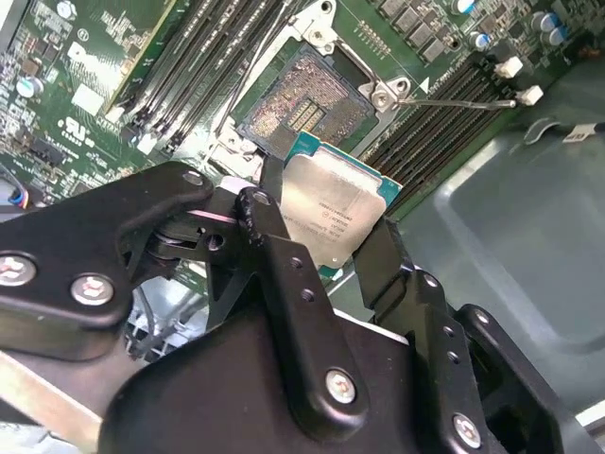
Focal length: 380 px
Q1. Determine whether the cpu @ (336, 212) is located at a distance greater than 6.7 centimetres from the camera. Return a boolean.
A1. true

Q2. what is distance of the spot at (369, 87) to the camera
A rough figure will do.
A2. It's roughly 20 centimetres from the lens.

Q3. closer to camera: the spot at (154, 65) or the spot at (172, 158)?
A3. the spot at (154, 65)

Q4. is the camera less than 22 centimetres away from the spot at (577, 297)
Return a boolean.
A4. true

